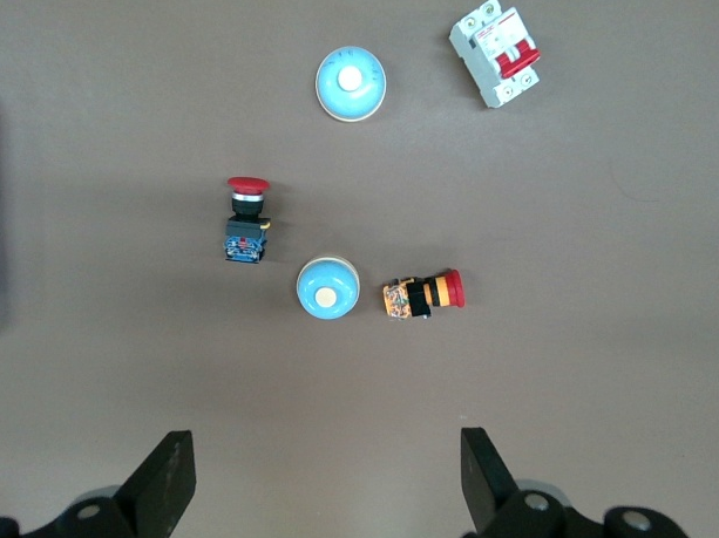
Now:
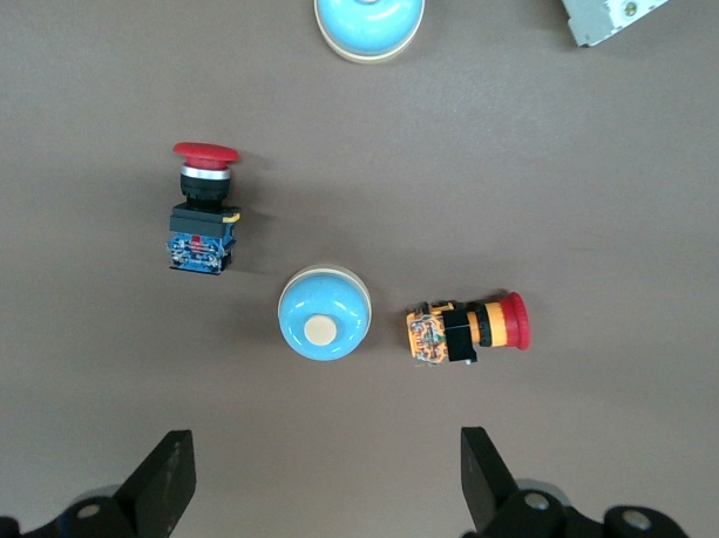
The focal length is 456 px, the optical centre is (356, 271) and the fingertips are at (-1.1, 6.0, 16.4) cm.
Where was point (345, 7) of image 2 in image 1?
[335, 93]
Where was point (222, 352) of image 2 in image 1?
[258, 317]
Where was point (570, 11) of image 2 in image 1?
[479, 87]
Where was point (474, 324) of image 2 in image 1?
[427, 291]
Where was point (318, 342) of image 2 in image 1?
[325, 306]
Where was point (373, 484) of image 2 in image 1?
[362, 408]
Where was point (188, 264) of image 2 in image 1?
[237, 256]
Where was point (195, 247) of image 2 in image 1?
[242, 245]
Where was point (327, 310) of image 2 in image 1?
[330, 284]
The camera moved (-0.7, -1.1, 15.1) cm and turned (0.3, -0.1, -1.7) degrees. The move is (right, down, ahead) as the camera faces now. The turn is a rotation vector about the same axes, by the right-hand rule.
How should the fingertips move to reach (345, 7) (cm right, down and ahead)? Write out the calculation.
In image 1: (335, 93)
Lens distortion: small
Corrected for the turn = (335, 93) rotated by (-0.3, 0.1, 1.7) degrees = (341, 95)
Disparity in y = 95 - 7 = 88 px
Pixels from centre = 95 - 271 = -176 px
Depth = (focal length * move down - pixels from centre * move ahead) / disparity = (456 * (-1.1) - (-176) * 15.1) / 88 = (-501.6 - (-2657.6)) / 88 = 2156 / 88 = 24.5 cm
Right of the camera: about -0.6 cm
Down from the camera: about -14.4 cm
From the fingertips = (right, down, depth) - fingertips = (-0.6, -14.4, 24.5) - (-1.1, 6.0, 16.4) = (0.5, -20.4, 8.1) cm
Between the fingers? no
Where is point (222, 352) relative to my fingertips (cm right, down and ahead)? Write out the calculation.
In image 1: (258, 317)
Lens distortion: small
Corrected for the turn = (258, 317) rotated by (-0.3, 0.1, 1.7) degrees = (257, 316)
Disparity in y = 316 - 352 = -36 px
Pixels from centre = 316 - 271 = 45 px
Depth = (focal length * move down - pixels from centre * move ahead) / disparity = (456 * (-1.1) - 45 * 15.1) / (-36) = (-501.6 - 679.5) / (-36) = -1181.1 / (-36) = 32.8 cm
Right of the camera = (x - centre x) * depth / focal length = (222 - 356) * 32.8 / 456 = -9.6 cm
Down from the camera = (y - centre y) * depth / focal length = (352 - 271) * 32.8 / 456 = 5.8 cm
From the fingertips = (right, down, depth) - fingertips = (-9.6, 5.8, 32.8) - (-1.1, 6.0, 16.4) = (-8.5, -0.2, 16.4) cm
Between the fingers? no
